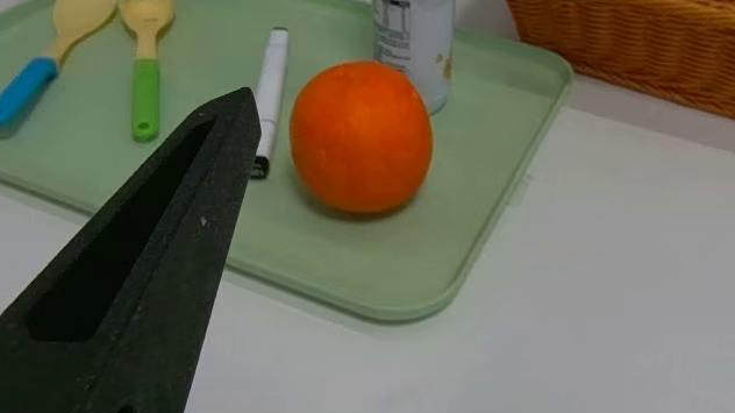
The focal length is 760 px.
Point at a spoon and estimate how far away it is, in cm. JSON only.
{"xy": [84, 4], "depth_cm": 53.1}
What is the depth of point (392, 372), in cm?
32.7
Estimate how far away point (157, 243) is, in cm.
8.5
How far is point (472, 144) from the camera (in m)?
0.457
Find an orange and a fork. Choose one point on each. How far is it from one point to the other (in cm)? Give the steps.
Orange: pixel (358, 123), depth ~ 35.8 cm
Fork: pixel (145, 9), depth ~ 52.7 cm
Offset in the image plane ~ 19.6 cm
Depth offset = 52.7 - 35.8 = 16.9 cm
Straight-line distance = sqrt(offset in the image plane**2 + depth offset**2) = sqrt(19.6**2 + 16.9**2) = 25.9 cm
